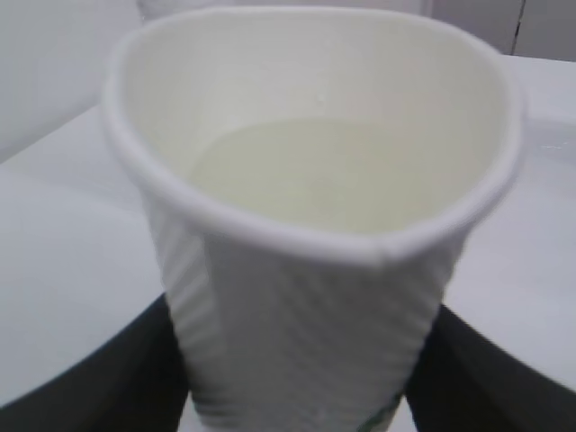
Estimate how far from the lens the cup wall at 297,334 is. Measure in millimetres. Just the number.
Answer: 69
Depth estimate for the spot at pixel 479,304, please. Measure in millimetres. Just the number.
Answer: 268
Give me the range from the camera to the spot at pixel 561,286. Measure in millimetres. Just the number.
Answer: 272
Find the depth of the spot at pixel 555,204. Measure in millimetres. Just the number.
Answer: 329
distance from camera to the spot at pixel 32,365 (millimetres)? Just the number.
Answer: 260
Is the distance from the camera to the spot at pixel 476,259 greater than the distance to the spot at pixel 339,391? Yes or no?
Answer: Yes
